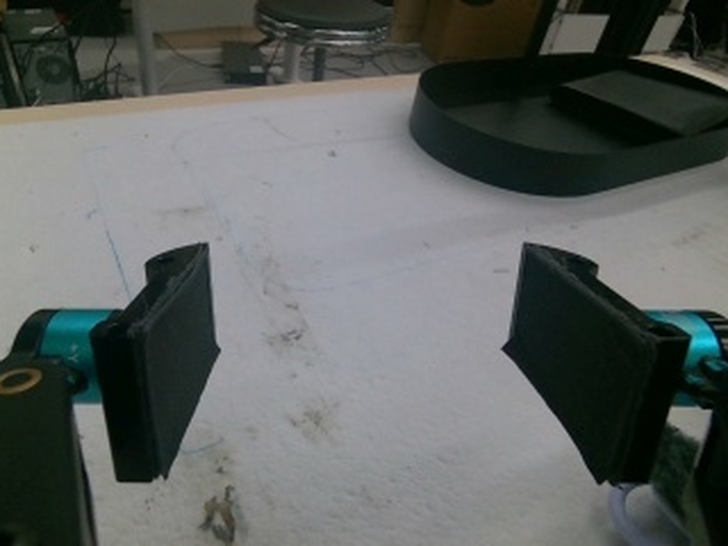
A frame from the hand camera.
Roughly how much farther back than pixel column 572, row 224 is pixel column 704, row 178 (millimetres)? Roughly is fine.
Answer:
78
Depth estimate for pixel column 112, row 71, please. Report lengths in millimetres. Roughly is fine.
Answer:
1768
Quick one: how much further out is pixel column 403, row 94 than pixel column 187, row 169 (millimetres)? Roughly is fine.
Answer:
140
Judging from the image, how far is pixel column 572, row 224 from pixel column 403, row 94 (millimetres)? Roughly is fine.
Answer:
195
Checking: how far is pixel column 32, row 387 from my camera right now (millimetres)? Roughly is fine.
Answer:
62
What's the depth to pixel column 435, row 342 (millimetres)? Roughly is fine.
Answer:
208
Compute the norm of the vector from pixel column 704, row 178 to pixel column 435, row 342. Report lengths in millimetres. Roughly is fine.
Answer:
287
